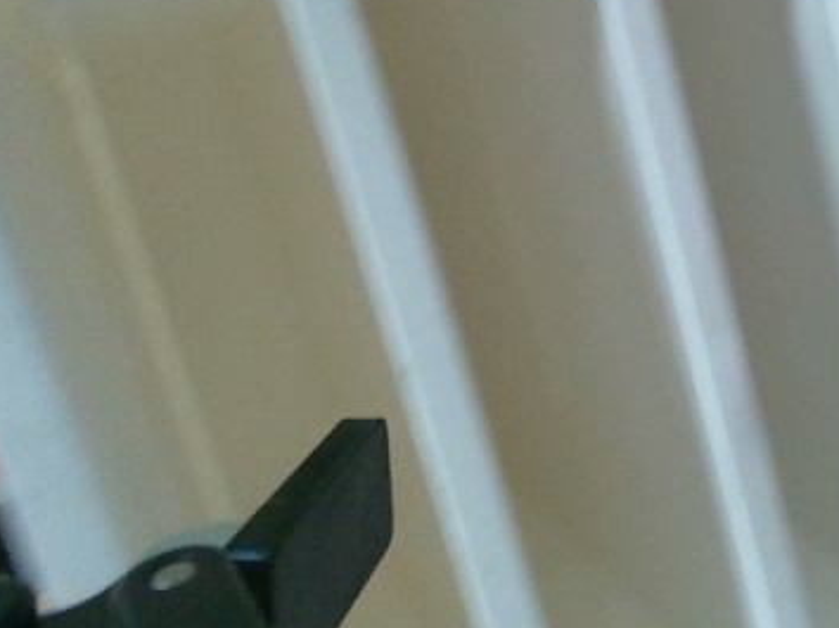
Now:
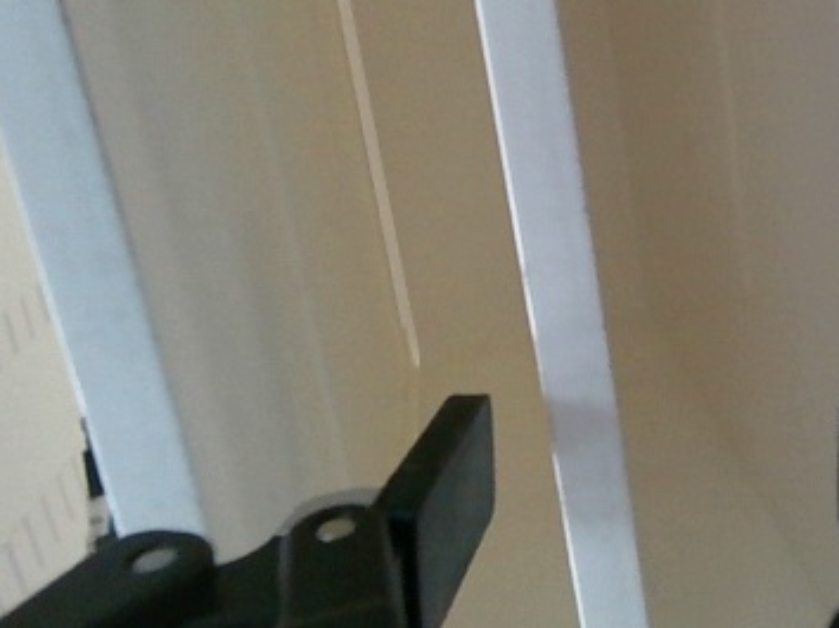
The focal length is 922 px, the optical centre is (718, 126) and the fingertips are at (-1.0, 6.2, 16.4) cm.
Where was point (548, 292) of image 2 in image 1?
[432, 377]
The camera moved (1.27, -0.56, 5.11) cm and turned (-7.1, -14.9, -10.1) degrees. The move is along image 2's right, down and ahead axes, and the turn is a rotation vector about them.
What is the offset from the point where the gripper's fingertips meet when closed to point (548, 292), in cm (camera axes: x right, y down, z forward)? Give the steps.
Same point in image 1: (432, 377)
Lens distortion: small
With the camera's turn undone = (432, 377) rotated by (7.1, 14.9, 10.1) degrees = (656, 219)
Parallax in x = 656 - 548 = 108 px
Pixels from centre = 656 - 718 = -62 px
Depth = (focal length · move right - pixels from centre · move ahead) / parallax = (922 · 1.27 - (-62) · 5.11) / 108 = (1170.94 - (-316.82)) / 108 = 1487.76 / 108 = 13.8 cm
Right of the camera = (x - centre x) · depth / focal length = (548 - 718) · 13.8 / 922 = -2.5 cm
Down from the camera = (y - centre y) · depth / focal length = (292 - 126) · 13.8 / 922 = 2.5 cm
From the fingertips = (right, down, depth) - fingertips = (-2.5, 2.5, 13.8) - (-1.0, 6.2, 16.4) = (-1.5, -3.7, -2.6) cm
If I closed now, would that point be between the fingertips? no
